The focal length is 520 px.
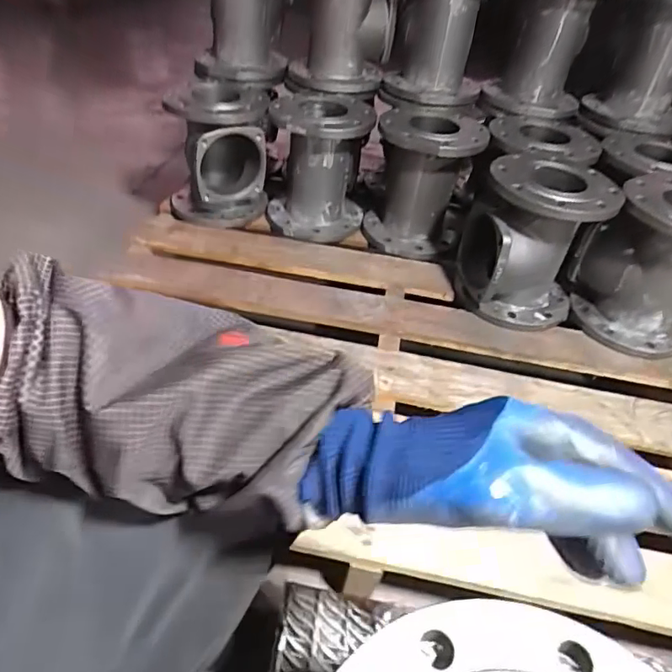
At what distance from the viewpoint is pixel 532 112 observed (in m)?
1.045

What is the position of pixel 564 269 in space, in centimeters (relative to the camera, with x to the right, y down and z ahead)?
(43.2, -12.7, 101.0)

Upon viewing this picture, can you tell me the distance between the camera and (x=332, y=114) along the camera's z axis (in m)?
1.023

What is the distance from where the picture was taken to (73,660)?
0.984ft

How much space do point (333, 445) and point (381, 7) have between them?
1086 mm

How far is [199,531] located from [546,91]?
3.572 ft

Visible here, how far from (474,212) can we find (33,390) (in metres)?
0.898

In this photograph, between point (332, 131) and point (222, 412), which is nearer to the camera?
point (222, 412)

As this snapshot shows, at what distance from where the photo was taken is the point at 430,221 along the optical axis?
43.32 inches

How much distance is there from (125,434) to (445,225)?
3.303 ft

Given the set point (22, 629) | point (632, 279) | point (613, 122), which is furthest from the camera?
point (613, 122)

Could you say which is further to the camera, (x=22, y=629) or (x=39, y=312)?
(x=22, y=629)

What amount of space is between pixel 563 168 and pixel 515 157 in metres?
0.085

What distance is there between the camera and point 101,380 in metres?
0.258

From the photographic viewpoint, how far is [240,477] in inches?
10.31

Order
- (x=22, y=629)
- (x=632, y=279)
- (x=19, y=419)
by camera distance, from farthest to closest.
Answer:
1. (x=632, y=279)
2. (x=22, y=629)
3. (x=19, y=419)

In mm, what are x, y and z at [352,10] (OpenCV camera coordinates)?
(32, -656, 1050)

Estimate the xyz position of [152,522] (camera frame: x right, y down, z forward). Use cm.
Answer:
(-11.1, 11.3, 31.5)

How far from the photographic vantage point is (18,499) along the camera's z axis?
30.5 centimetres

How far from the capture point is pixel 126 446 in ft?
0.835

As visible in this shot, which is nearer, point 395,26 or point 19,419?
point 19,419

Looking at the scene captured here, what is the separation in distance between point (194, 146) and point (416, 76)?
0.468 m

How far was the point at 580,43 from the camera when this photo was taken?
41.53 inches
